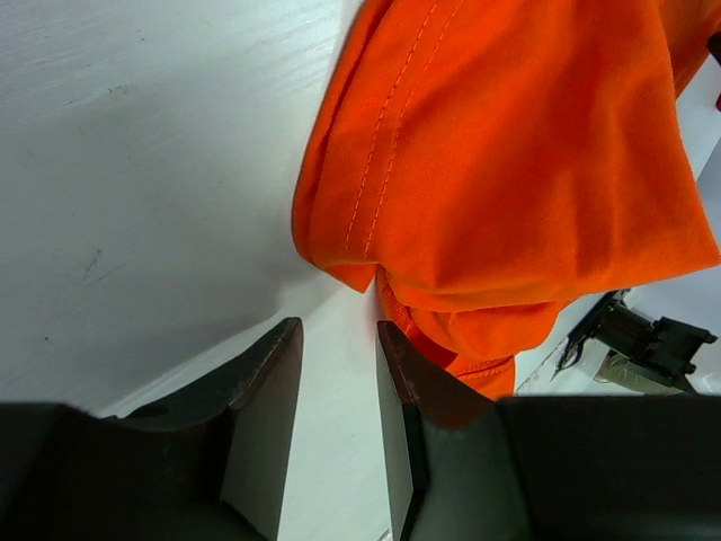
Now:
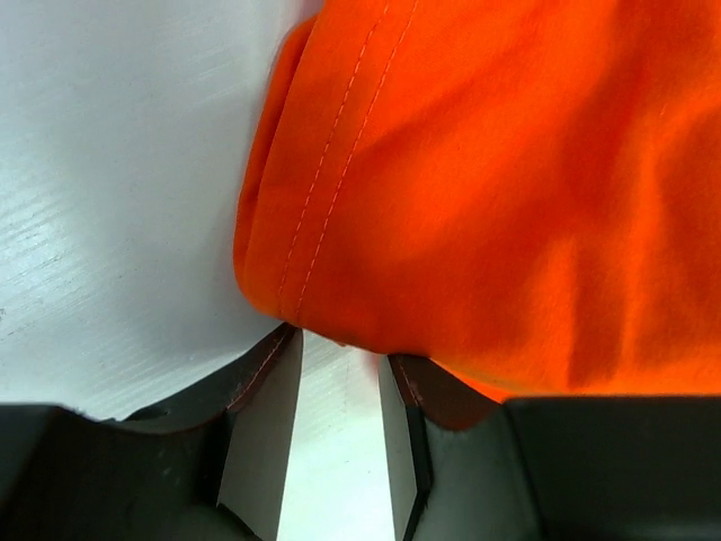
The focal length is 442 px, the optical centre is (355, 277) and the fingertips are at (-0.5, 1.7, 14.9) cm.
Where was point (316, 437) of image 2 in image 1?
[321, 395]
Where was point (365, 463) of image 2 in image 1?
[361, 427]
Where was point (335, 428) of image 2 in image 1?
[335, 387]
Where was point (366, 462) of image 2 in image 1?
[362, 426]
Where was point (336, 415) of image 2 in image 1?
[340, 371]
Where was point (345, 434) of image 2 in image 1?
[344, 393]
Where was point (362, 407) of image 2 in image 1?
[360, 363]
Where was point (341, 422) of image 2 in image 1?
[341, 379]
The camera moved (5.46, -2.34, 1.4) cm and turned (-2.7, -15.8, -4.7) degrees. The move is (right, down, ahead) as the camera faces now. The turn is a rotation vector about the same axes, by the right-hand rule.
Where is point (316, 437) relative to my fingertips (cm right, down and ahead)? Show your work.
Same point in image 1: (321, 395)
Lens distortion: small
Corrected for the turn = (321, 395) rotated by (2.7, 15.8, 4.7) degrees = (435, 376)
Shift in x = 435 - 316 = 119 px
Pixels from centre = 435 - 355 = 80 px
Depth = (focal length * move right - pixels from centre * move ahead) / shift = (442 * 5.46 - 80 * 1.4) / 119 = (2413.32 - 112) / 119 = 2301.32 / 119 = 19.3 cm
Right of the camera = (x - centre x) * depth / focal length = (316 - 355) * 19.3 / 442 = -1.7 cm
Down from the camera = (y - centre y) * depth / focal length = (437 - 277) * 19.3 / 442 = 7.0 cm
From the fingertips = (right, down, depth) - fingertips = (-1.7, 7.0, 19.3) - (-0.5, 1.7, 14.9) = (-1.2, 5.3, 4.4) cm
Is that point where the fingertips would close? no
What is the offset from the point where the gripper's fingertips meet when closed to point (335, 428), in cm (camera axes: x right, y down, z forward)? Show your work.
Same point in image 1: (335, 387)
Lens distortion: small
Corrected for the turn = (335, 387) rotated by (2.7, 15.8, 4.7) degrees = (450, 370)
Shift in x = 450 - 335 = 115 px
Pixels from centre = 450 - 355 = 95 px
Depth = (focal length * move right - pixels from centre * move ahead) / shift = (442 * 5.46 - 95 * 1.4) / 115 = (2413.32 - 133) / 115 = 2280.32 / 115 = 19.8 cm
Right of the camera = (x - centre x) * depth / focal length = (335 - 355) * 19.8 / 442 = -0.9 cm
Down from the camera = (y - centre y) * depth / focal length = (428 - 277) * 19.8 / 442 = 6.8 cm
From the fingertips = (right, down, depth) - fingertips = (-0.9, 6.8, 19.8) - (-0.5, 1.7, 14.9) = (-0.4, 5.1, 4.9) cm
Is that point where the fingertips would close? no
